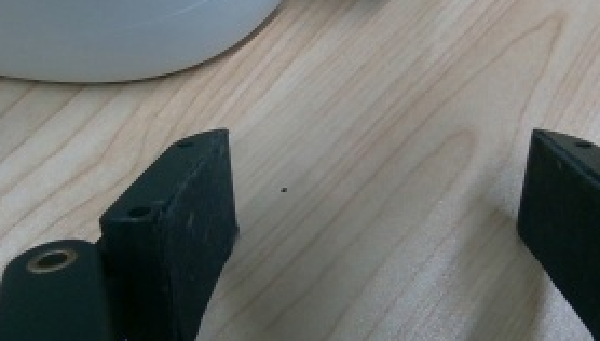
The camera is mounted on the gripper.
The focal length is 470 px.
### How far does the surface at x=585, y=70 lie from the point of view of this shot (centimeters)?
11.9 cm

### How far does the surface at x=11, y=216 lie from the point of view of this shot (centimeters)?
11.3 cm

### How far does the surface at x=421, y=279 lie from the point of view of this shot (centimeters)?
9.8 cm

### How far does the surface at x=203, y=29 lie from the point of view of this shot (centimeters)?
11.4 cm

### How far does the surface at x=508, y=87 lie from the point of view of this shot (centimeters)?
11.8 cm

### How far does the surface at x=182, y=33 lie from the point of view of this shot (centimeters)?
11.3 cm

